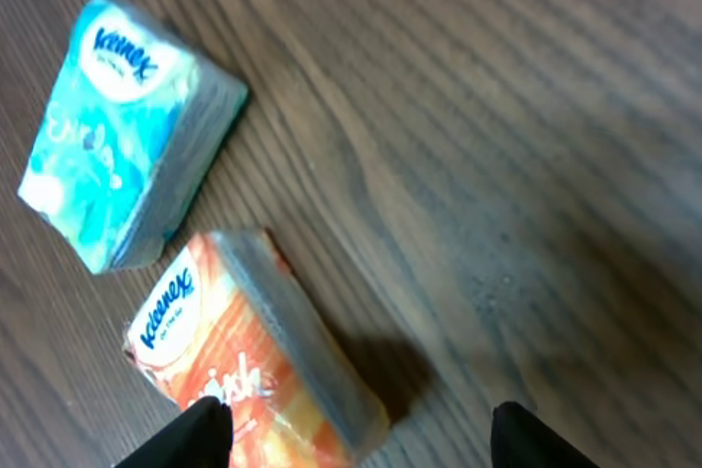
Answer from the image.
> distance from fingertips to the orange tissue pack seen at (x=253, y=392)?
Roughly 3.8cm.
> Relative to the gripper, how far over to the left or right is the blue pack seen at (x=123, y=132)?
Left 7.3cm.
